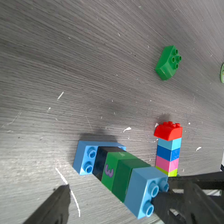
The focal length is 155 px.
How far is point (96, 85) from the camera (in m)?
0.19
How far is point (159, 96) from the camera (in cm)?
28.6
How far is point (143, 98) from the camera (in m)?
0.26
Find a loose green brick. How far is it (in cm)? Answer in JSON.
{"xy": [167, 63], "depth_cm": 25.7}
